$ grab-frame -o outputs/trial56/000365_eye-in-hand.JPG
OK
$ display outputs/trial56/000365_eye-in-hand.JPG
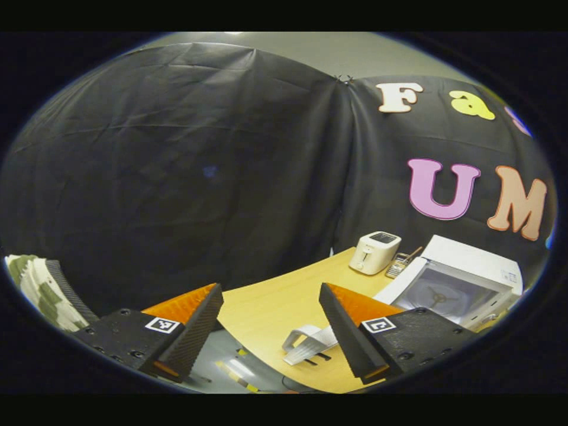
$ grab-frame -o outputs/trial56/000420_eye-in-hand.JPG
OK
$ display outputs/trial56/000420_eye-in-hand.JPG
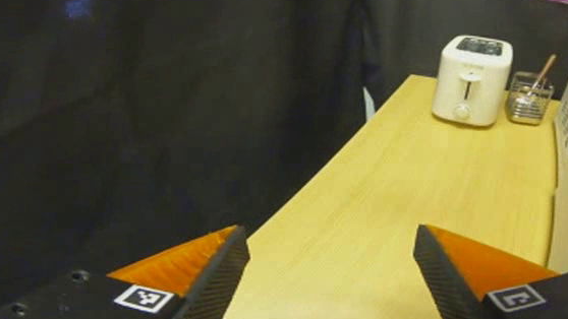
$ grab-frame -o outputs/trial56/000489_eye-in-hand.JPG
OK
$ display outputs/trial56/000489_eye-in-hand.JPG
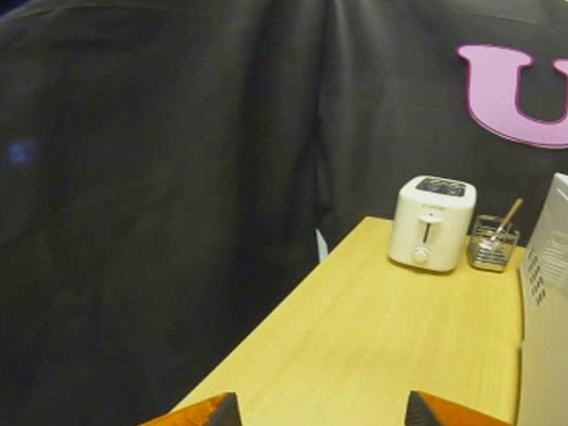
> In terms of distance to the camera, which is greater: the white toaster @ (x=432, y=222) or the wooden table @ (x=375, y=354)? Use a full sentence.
Between the white toaster @ (x=432, y=222) and the wooden table @ (x=375, y=354), the greater distance from the camera belongs to the white toaster.
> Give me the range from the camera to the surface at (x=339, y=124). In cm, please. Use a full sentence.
The surface at (x=339, y=124) appears at a camera distance of 74.6 cm.
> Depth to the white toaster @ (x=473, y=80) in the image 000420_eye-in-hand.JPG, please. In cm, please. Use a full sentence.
Measured from the camera, the white toaster @ (x=473, y=80) in the image 000420_eye-in-hand.JPG is 45.3 cm away.
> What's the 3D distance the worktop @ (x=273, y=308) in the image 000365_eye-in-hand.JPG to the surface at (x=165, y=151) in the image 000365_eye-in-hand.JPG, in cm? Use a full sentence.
The worktop @ (x=273, y=308) in the image 000365_eye-in-hand.JPG and the surface at (x=165, y=151) in the image 000365_eye-in-hand.JPG are 62.7 cm apart.
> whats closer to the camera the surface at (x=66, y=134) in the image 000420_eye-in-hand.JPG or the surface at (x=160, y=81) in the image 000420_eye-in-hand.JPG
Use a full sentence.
Between the surface at (x=66, y=134) in the image 000420_eye-in-hand.JPG and the surface at (x=160, y=81) in the image 000420_eye-in-hand.JPG, the one more in the foreground is the surface at (x=66, y=134) in the image 000420_eye-in-hand.JPG.
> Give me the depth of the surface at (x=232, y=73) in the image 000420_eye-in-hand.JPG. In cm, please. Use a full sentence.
The range from the camera to the surface at (x=232, y=73) in the image 000420_eye-in-hand.JPG is 54.6 cm.
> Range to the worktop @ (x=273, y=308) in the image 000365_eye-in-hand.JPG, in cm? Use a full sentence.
The camera is separated from the worktop @ (x=273, y=308) in the image 000365_eye-in-hand.JPG by 46.8 cm.
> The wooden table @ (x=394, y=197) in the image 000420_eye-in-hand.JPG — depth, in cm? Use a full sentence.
Measured from the camera, the wooden table @ (x=394, y=197) in the image 000420_eye-in-hand.JPG is 42.2 cm away.
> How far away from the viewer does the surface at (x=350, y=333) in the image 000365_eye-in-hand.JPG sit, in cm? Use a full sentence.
The surface at (x=350, y=333) in the image 000365_eye-in-hand.JPG has a depth from the camera of 7.4 cm.
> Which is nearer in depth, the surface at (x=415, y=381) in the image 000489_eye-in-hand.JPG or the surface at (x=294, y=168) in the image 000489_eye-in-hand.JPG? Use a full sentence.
Of the surface at (x=415, y=381) in the image 000489_eye-in-hand.JPG and the surface at (x=294, y=168) in the image 000489_eye-in-hand.JPG, the lower depth value goes to the surface at (x=415, y=381) in the image 000489_eye-in-hand.JPG.
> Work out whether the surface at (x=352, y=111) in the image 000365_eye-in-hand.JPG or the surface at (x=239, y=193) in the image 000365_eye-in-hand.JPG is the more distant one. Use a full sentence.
Of the surface at (x=352, y=111) in the image 000365_eye-in-hand.JPG and the surface at (x=239, y=193) in the image 000365_eye-in-hand.JPG, the camera is farther from the surface at (x=352, y=111) in the image 000365_eye-in-hand.JPG.
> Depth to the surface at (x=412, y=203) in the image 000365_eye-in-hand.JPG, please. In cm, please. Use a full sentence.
From the lens, the surface at (x=412, y=203) in the image 000365_eye-in-hand.JPG is about 68.6 cm away.
